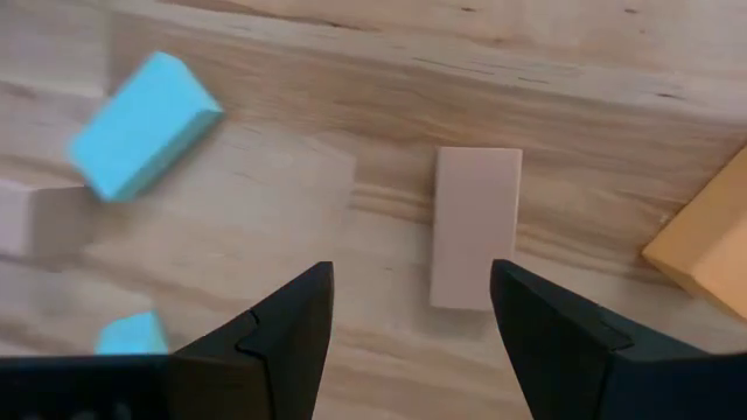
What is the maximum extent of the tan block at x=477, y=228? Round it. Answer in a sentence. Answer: The physical length of the tan block at x=477, y=228 comes to roughly 7cm.
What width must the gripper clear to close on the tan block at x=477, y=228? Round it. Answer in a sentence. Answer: The real-world width of the tan block at x=477, y=228 is close to 3cm.
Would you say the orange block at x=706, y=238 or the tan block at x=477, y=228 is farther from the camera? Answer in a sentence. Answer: As for the orange block at x=706, y=238 and the tan block at x=477, y=228, the farther away is the tan block.
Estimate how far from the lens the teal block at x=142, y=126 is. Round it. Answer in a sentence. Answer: From the viewpoint of this photo, the teal block at x=142, y=126 is 15cm away.
